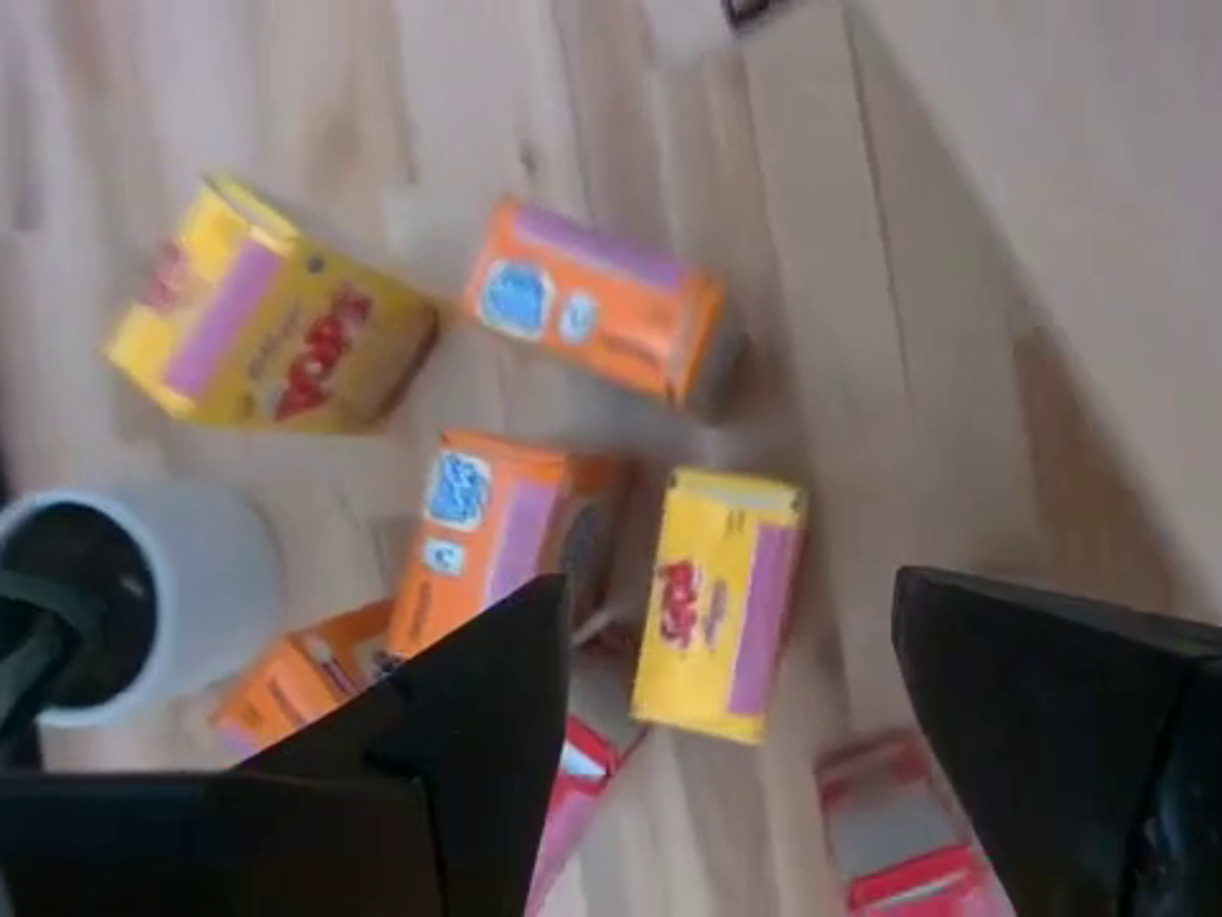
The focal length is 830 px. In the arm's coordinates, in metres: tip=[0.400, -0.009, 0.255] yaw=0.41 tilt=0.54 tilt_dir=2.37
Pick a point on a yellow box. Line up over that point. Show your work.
Yellow box: at (719, 604)
Spot straight below the gripper: (793, 598)
Offset right in the picture: about -0.020 m
Offset up in the picture: about -0.002 m
Picture right, in the arm's axes = (cos(yaw), sin(yaw)) = (cos(0.41), sin(0.41)) = (0.917, 0.399)
Picture up, in the arm's axes = (-sin(yaw), cos(yaw)) = (-0.399, 0.917)
Move = offset right * picture right + offset up * picture up = -0.020 * (0.917, 0.399) + (-0.002) * (-0.399, 0.917) = (-0.018, -0.010) m
Target = tip + move = (0.400, -0.009) + (-0.018, -0.010) = (0.382, -0.019) m
Length of the move = sqrt((-0.018)^2 + (-0.010)^2) = 0.021 m
Already lined up (within 0.02 m)? 0.021 >= 0.02, so no
